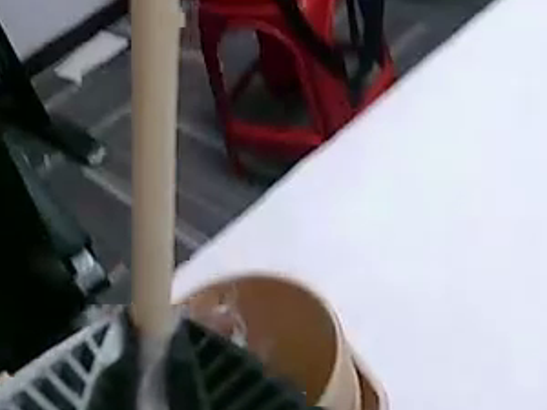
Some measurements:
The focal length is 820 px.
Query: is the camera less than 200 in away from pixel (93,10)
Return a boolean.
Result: True
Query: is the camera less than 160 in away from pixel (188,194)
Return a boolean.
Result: True
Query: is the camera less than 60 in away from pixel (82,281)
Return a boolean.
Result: True
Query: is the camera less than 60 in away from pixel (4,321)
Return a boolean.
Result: True
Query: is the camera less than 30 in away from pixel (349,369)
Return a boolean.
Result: True
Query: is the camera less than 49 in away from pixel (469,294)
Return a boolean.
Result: True
